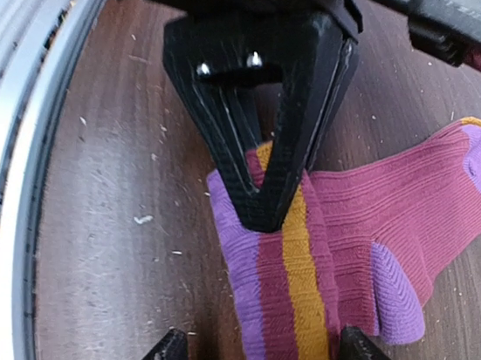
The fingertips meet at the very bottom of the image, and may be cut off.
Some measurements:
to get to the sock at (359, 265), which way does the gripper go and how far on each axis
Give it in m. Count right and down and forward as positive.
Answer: [+0.044, -0.002, +0.040]
